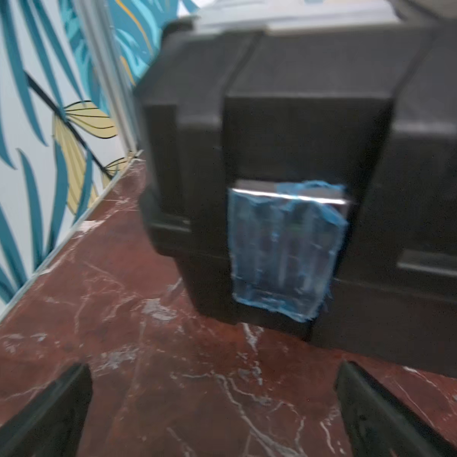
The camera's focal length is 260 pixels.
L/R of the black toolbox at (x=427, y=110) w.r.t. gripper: right
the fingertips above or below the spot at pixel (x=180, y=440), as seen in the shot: above
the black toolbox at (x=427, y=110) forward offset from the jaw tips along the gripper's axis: 0.017 meters
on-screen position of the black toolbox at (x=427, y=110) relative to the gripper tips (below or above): above
